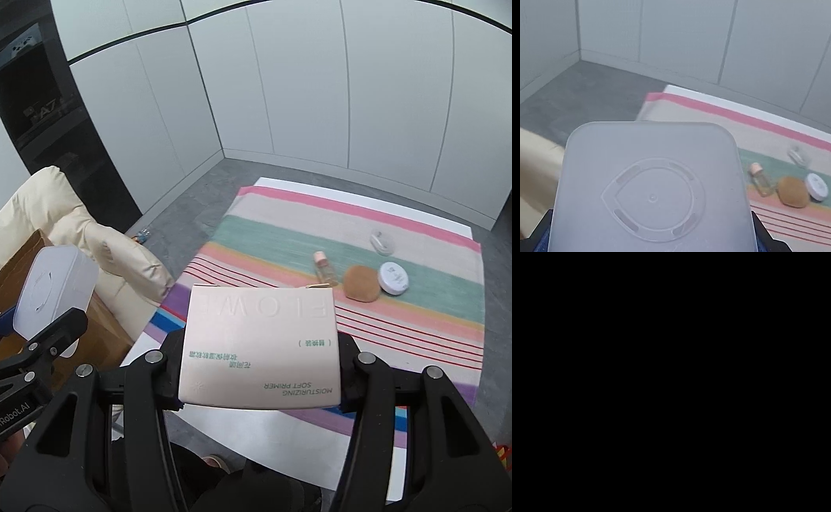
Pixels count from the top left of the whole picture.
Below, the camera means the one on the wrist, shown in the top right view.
[request] If you stretched a string from pixel (x=678, y=32) straight to the translucent white square container at (x=653, y=211), how long would it be?
[reply] ~1.32 m
[request] Give me the depth of the translucent white square container at (x=653, y=211).
[reply] 0.10 m, roughly.
[request] Okay, pixel (x=678, y=32) versus pixel (x=634, y=168): which one's closer to the camera?
[reply] That's pixel (x=634, y=168).
[request] Which lies at a shorter distance from the camera: pixel (x=663, y=63) or pixel (x=723, y=176)?
[reply] Pixel (x=723, y=176).
